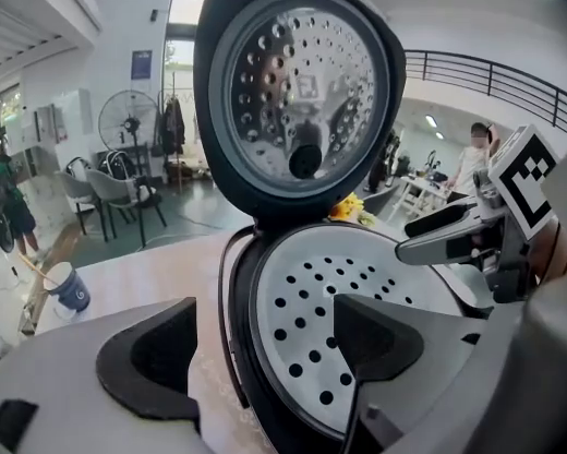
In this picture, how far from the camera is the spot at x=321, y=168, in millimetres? The depth is 210 millimetres.
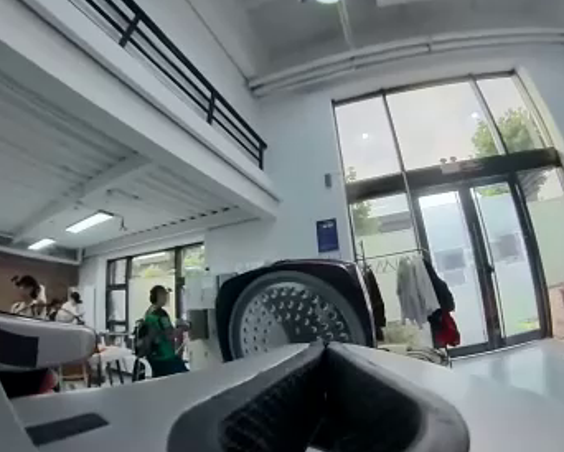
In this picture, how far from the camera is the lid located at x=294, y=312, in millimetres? The depth is 367 millimetres.
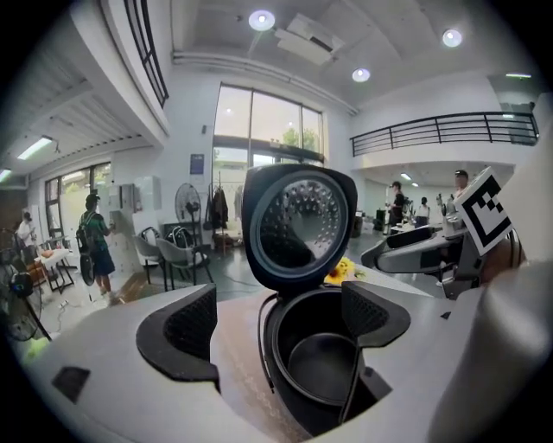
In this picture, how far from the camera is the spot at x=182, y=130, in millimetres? The depth is 2103 millimetres.
